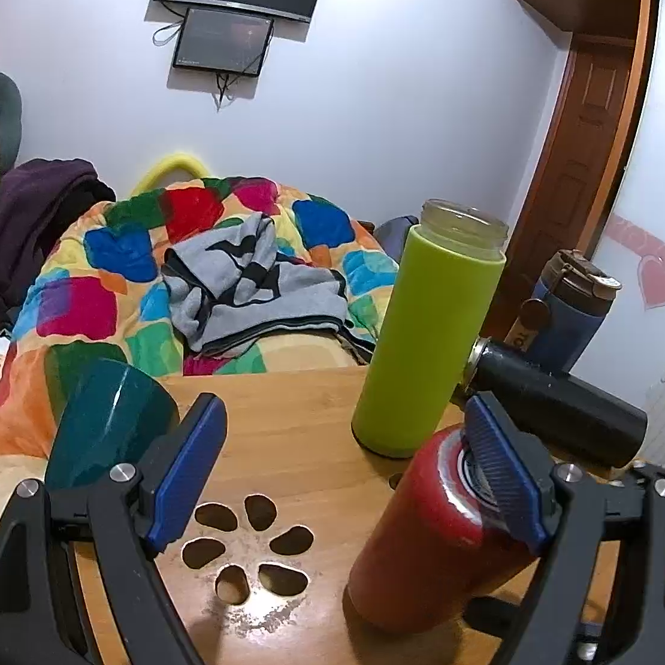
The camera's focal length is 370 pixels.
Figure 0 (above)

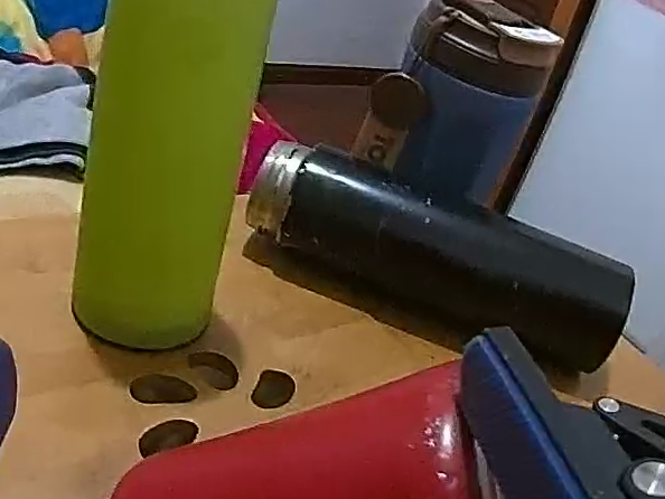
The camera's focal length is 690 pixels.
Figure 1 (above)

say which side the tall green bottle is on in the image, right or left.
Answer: left
